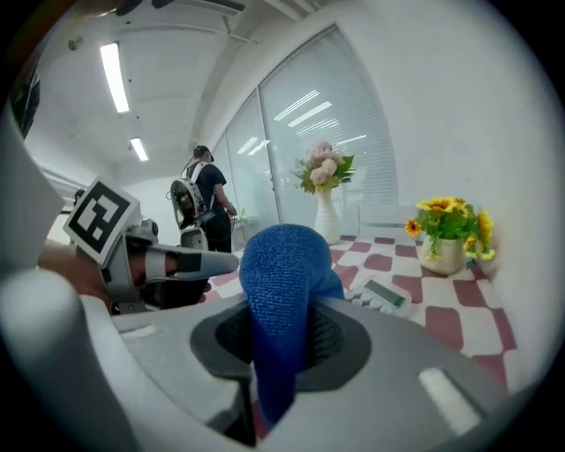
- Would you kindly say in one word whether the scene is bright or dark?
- Bright
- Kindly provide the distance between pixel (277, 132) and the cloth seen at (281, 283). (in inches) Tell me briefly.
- Approximately 57.3 inches.
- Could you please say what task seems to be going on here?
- A gripper seems to be picking up or handling a blue cloth at a table.
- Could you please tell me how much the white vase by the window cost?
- I'm sorry, but the vase's price can't be told from this photo.
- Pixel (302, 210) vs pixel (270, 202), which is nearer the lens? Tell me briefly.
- Pixel (302, 210) is closest.
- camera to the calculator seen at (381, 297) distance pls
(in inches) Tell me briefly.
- Roughly 6.7 inches from the viewpoint.
